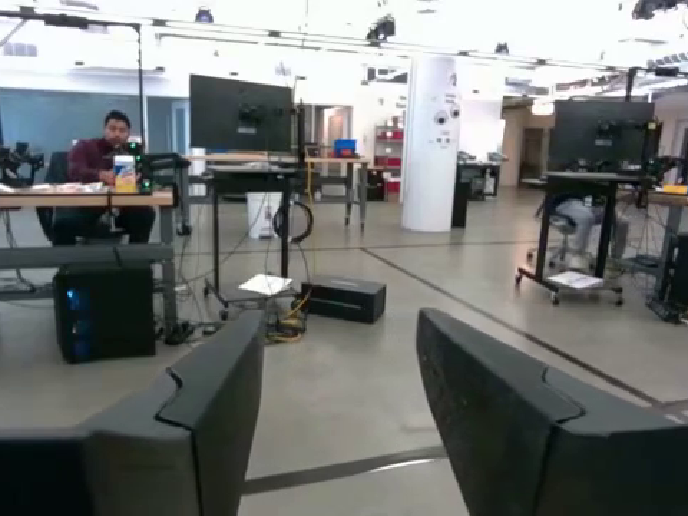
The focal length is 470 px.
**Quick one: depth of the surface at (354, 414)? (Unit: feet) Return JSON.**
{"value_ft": 5.5}

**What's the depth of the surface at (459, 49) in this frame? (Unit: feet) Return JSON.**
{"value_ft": 15.8}

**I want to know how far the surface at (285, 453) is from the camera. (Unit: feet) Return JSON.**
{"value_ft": 4.7}

